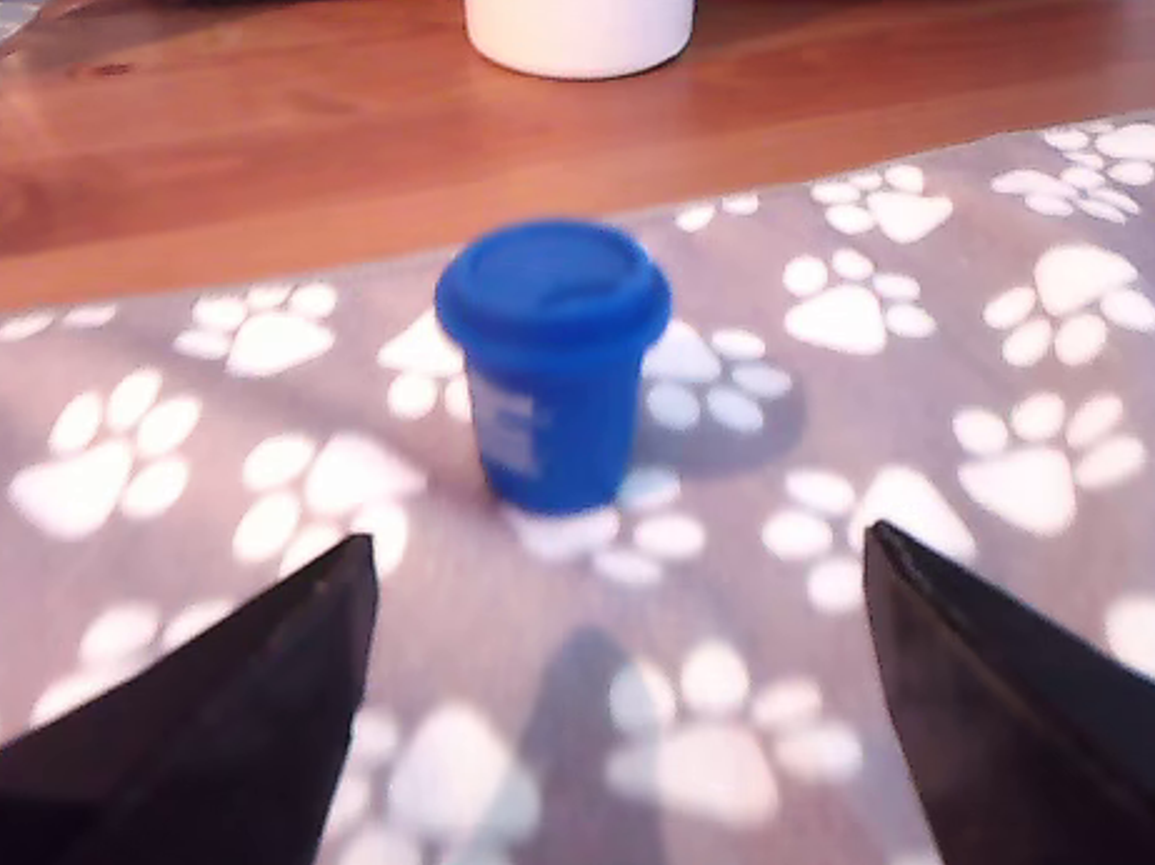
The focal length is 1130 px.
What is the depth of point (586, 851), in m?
0.141
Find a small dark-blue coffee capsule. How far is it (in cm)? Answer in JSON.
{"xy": [551, 358], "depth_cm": 15.6}
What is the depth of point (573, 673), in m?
0.161
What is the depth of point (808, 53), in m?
0.344
